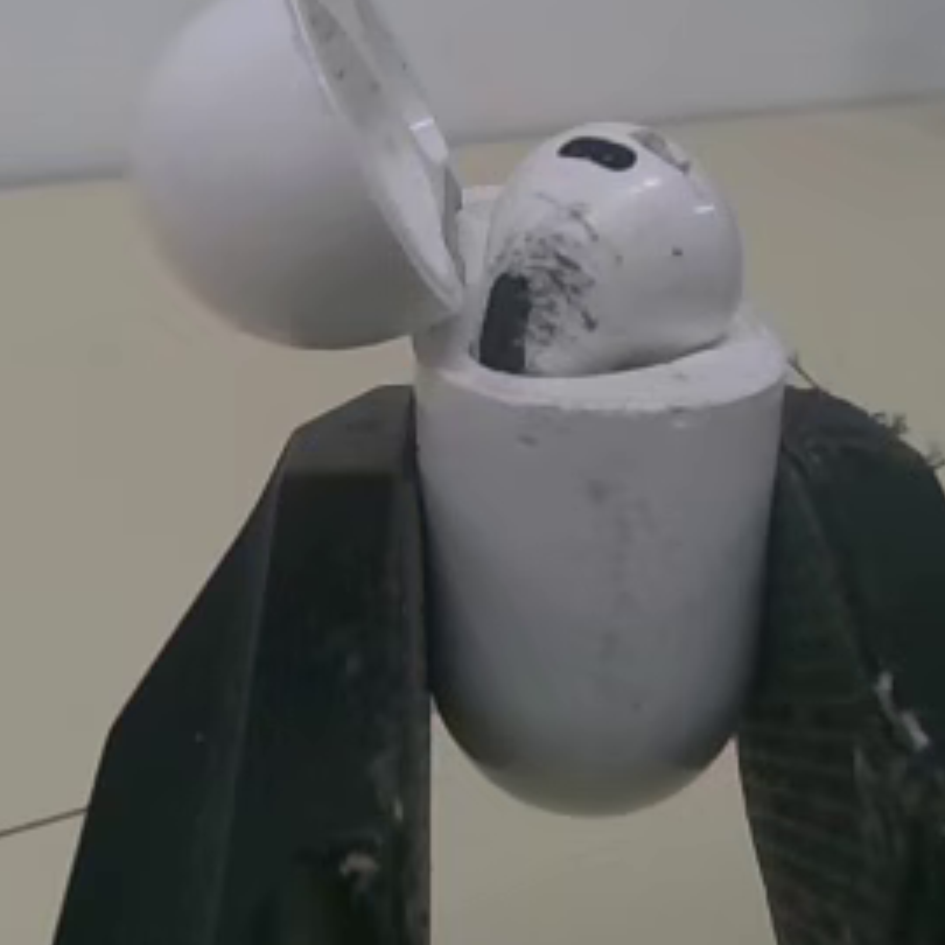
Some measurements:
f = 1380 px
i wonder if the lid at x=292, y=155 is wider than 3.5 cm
No.
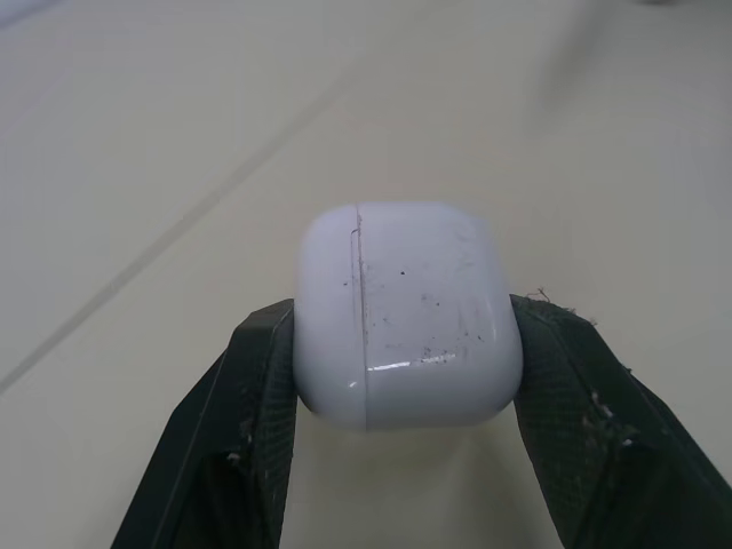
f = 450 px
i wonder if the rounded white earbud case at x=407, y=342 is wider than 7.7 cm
No.
